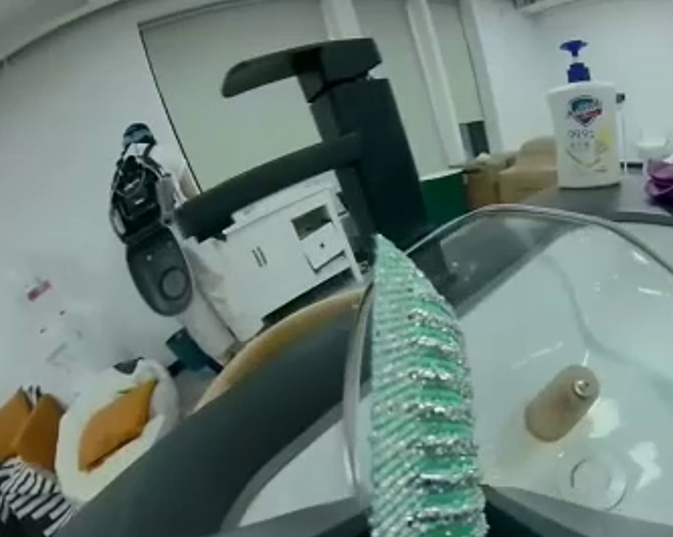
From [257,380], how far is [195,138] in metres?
2.685

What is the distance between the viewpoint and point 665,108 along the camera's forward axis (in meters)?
2.335

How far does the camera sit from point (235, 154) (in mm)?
2572

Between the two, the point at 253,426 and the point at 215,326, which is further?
the point at 215,326

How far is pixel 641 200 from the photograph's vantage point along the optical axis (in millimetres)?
239

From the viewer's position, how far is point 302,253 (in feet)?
7.412

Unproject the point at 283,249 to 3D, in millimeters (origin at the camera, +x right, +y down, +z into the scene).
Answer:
(-358, -133, 2200)

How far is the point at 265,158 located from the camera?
2.679 meters

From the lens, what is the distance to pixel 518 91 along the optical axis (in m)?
3.539

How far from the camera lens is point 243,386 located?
0.699 feet

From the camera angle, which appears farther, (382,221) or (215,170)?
(215,170)

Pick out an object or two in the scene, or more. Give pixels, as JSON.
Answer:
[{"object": "green scrub sponge", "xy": [425, 505]}]

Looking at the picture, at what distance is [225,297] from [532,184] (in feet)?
7.842

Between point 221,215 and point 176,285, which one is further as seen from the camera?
point 176,285

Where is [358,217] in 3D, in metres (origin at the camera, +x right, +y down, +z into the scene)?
(0.014, -0.035, 0.215)

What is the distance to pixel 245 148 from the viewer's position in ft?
8.534

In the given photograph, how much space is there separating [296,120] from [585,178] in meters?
2.776

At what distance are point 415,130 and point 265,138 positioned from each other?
1538 mm
